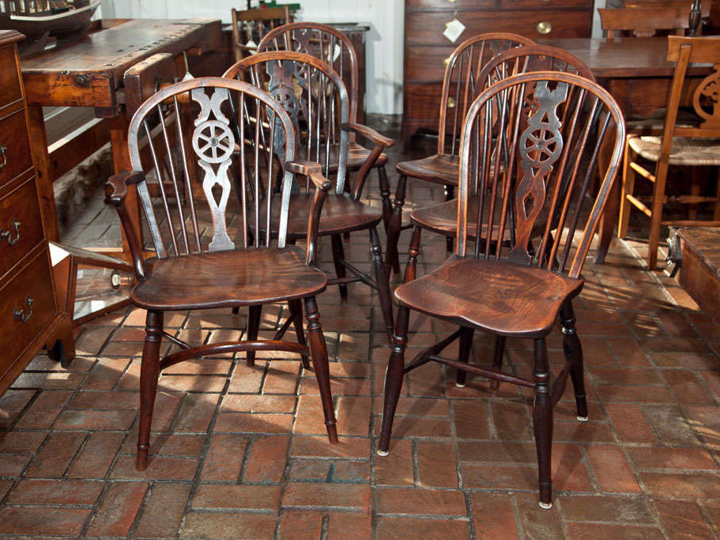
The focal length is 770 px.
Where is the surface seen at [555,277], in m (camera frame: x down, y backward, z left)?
(0.02, -2.16, -0.54)

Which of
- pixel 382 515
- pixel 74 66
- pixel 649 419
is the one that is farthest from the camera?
pixel 74 66

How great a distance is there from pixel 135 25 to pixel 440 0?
2.02 metres

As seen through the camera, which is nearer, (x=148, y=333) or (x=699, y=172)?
(x=148, y=333)

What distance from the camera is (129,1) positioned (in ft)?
19.1

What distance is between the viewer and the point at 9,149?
2.24 meters

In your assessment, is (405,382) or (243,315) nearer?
(405,382)

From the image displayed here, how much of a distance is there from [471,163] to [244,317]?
106 cm

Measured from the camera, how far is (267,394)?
250 cm

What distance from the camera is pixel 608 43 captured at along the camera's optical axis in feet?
13.3

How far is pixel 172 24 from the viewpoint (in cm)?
441

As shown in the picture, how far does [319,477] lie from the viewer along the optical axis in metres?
2.10

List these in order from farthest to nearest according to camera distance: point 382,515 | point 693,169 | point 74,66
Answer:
point 693,169
point 74,66
point 382,515

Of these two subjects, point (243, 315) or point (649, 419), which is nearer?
point (649, 419)

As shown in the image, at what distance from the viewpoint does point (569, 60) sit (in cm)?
263

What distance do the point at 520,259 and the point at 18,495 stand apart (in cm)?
153

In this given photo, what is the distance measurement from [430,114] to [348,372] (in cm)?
316

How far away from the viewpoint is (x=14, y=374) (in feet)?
7.50

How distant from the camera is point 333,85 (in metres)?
2.81

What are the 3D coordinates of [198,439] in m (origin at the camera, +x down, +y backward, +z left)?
(0.50, -2.26, 0.47)

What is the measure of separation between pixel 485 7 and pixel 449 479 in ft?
12.8

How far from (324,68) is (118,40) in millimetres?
1412

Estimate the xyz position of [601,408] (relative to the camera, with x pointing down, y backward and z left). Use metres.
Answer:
(0.43, -2.43, -0.75)
